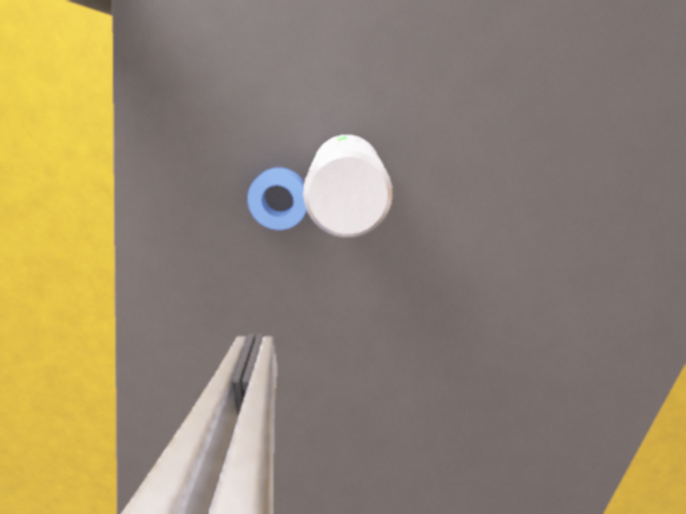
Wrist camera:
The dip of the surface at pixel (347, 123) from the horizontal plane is 0 degrees.
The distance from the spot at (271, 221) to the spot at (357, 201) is 139 mm.
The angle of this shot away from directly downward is 21 degrees.
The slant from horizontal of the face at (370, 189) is 0 degrees.
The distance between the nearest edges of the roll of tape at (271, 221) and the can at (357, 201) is 11 mm.
